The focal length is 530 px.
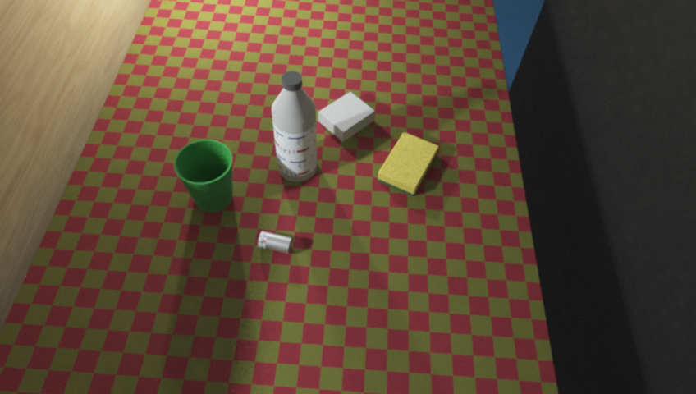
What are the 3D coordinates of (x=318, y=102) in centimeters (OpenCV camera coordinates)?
(-5.8, -18.8, 103.9)

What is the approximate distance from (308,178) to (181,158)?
8.54 inches

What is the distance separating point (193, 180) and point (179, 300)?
204 mm

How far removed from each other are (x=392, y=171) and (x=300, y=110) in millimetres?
209

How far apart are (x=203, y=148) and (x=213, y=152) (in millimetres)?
18

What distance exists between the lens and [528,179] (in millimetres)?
1466

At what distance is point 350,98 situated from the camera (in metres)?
1.009

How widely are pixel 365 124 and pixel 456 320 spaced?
408 millimetres

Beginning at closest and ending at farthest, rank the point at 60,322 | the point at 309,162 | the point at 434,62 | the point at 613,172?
the point at 60,322 < the point at 309,162 < the point at 613,172 < the point at 434,62

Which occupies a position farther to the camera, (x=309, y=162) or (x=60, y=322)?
(x=309, y=162)

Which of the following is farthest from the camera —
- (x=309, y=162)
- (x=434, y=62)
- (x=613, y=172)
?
(x=434, y=62)

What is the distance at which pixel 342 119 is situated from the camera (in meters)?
0.977

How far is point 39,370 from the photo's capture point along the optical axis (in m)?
0.723

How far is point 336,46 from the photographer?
3.733 feet

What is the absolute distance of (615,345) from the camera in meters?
0.948

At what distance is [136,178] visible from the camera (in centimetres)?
91.5

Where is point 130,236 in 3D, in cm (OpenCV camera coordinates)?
(-35.2, 6.4, 84.9)

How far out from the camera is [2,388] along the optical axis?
0.707 metres

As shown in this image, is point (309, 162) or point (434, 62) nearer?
point (309, 162)

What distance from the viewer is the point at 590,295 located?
1055 millimetres

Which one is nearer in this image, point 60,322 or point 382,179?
point 60,322

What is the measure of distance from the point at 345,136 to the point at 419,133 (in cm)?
14.4

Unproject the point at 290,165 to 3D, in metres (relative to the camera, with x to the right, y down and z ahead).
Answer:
(-0.098, -0.053, 0.888)
